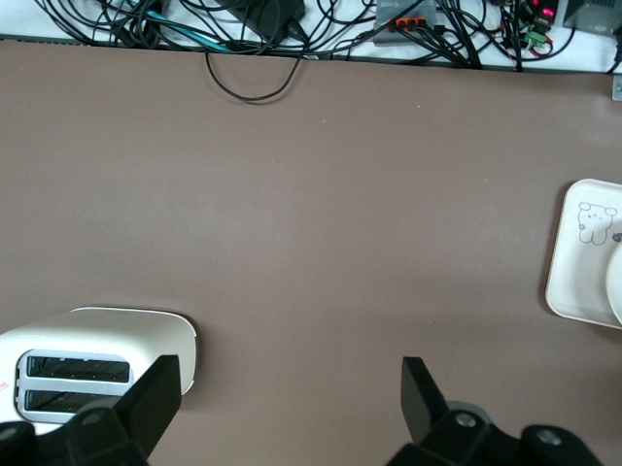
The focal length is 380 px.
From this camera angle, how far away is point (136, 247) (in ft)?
2.02

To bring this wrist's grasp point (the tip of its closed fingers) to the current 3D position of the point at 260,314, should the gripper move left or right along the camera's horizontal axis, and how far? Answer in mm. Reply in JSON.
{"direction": "left", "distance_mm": 75}

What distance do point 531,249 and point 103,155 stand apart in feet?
2.34

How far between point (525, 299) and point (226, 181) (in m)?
0.52

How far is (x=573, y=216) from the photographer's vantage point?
1.944 ft

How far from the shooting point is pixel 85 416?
0.10m

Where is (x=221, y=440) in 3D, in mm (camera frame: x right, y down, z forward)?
(-150, 329, 605)

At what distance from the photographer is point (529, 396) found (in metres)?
0.59

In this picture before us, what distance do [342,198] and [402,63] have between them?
0.25 meters

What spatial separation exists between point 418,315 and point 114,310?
0.48 metres

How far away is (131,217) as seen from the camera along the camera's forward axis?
2.026 feet

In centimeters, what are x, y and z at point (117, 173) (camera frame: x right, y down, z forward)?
(-32.6, -10.6, 62.0)

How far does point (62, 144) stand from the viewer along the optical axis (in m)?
0.62

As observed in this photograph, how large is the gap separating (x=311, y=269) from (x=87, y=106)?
1.514 feet

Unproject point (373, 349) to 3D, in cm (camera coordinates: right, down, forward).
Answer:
(9.5, 17.9, 60.1)

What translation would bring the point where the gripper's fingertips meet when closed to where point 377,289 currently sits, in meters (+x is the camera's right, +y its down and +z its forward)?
(0.112, 0.022, 0.439)

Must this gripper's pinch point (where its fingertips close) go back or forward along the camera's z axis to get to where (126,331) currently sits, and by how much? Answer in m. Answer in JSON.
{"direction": "forward", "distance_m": 0.320}

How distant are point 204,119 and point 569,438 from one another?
627 mm

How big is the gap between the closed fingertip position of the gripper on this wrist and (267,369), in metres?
0.47

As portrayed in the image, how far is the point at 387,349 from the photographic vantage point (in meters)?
0.60

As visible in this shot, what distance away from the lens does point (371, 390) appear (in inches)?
23.60

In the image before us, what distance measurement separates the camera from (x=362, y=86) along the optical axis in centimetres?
61.2
